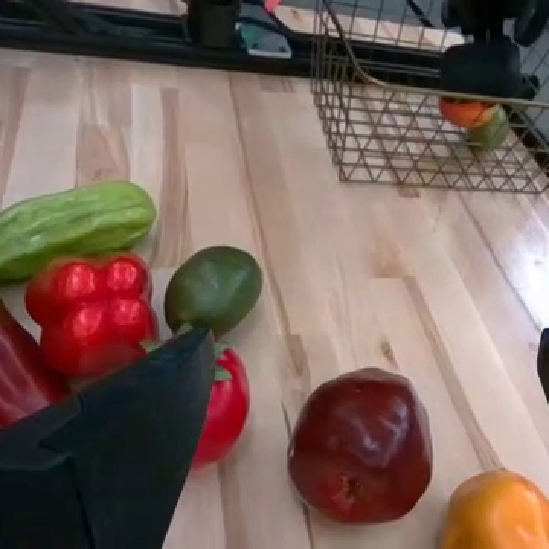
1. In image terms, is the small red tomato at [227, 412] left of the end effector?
yes
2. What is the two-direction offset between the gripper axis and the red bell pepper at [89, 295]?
left: 13.7 cm; down: 4.2 cm
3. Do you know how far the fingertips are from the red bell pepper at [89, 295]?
19.4 cm
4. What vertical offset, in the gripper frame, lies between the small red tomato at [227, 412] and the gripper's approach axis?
down: 9.5 cm
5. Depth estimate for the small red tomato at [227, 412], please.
24.4 cm
